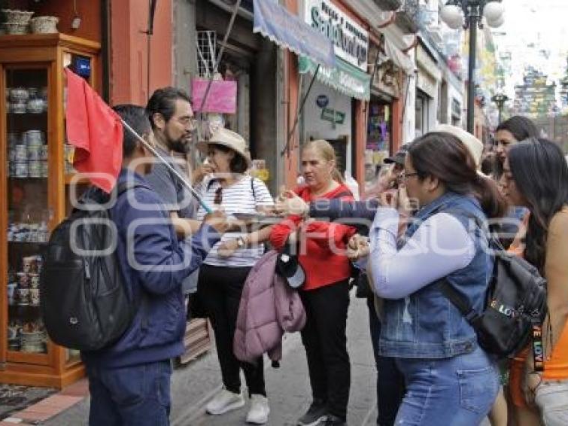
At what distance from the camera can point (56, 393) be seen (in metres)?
5.12

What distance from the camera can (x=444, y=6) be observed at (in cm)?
1398

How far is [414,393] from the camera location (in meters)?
2.67

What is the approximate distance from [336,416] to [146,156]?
2.33 meters

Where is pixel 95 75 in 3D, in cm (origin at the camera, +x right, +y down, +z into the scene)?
(-142, -103, 540)

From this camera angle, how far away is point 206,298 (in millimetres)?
4831

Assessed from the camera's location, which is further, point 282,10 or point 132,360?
point 282,10

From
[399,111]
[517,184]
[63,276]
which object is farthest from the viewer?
[399,111]

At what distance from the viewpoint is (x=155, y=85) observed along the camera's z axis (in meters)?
5.77

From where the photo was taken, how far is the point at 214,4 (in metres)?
7.06

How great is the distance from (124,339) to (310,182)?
2.04 m

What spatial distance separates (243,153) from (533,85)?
6477 centimetres

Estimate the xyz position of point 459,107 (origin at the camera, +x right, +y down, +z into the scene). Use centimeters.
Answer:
(772, -466, 3166)

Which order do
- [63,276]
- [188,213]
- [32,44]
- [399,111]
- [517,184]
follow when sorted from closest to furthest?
[63,276], [517,184], [188,213], [32,44], [399,111]

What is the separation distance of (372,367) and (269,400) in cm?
120

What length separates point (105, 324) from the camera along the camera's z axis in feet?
8.61

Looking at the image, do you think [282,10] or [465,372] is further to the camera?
[282,10]

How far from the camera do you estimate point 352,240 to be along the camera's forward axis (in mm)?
3393

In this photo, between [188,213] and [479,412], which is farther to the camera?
[188,213]

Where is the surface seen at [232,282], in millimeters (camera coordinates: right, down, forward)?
(-343, 459, 4737)

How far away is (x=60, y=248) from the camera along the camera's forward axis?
263cm

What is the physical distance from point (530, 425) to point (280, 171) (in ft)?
19.1

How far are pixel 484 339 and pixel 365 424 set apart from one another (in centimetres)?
236
